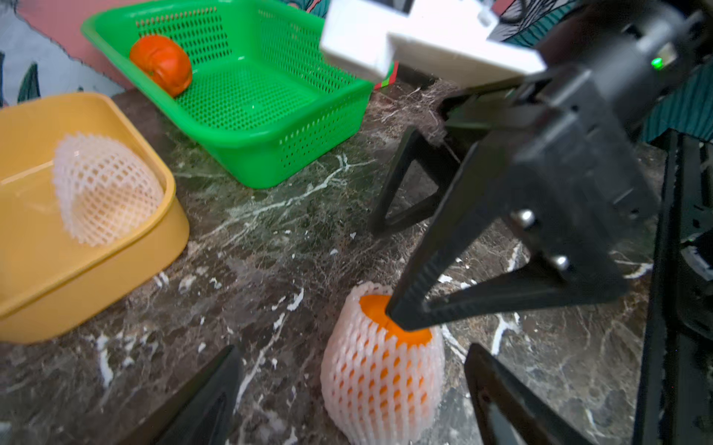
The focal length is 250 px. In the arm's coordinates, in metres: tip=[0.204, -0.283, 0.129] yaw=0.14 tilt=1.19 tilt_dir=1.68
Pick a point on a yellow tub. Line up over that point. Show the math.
Yellow tub: at (63, 279)
Where the gripper would land: (344, 383)
Offset right in the image ≈ -0.180 m
Offset up in the image ≈ 0.054 m
Image right, in the arm's axes = (cos(yaw), sin(yaw)) = (cos(0.14), sin(0.14)) = (0.990, 0.140)
Image up, in the arm's axes = (-sin(yaw), cos(yaw)) = (-0.140, 0.990)
Move = offset right * image right + offset up * image up = -0.180 * (0.990, 0.140) + 0.054 * (-0.140, 0.990) = (-0.186, 0.028) m
Target = tip + move = (0.204, -0.283) + (-0.186, 0.028) = (0.018, -0.255) m
Distance to move = sqrt((-0.186)^2 + 0.028^2) = 0.188 m
Lined up before moving (within 0.02 m)? 0.188 >= 0.02, so no
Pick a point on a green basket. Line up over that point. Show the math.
Green basket: at (268, 107)
Where the gripper would land: (344, 383)
Offset right in the image ≈ -0.122 m
Offset up in the image ≈ 0.361 m
Image right, in the arm's axes = (cos(yaw), sin(yaw)) = (cos(0.14), sin(0.14)) = (0.990, 0.140)
Image up, in the arm's axes = (-sin(yaw), cos(yaw)) = (-0.140, 0.990)
Move = offset right * image right + offset up * image up = -0.122 * (0.990, 0.140) + 0.361 * (-0.140, 0.990) = (-0.171, 0.340) m
Target = tip + move = (0.204, -0.283) + (-0.171, 0.340) = (0.033, 0.057) m
Distance to move = sqrt((-0.171)^2 + 0.340^2) = 0.381 m
Lined up before moving (within 0.02 m)? 0.381 >= 0.02, so no
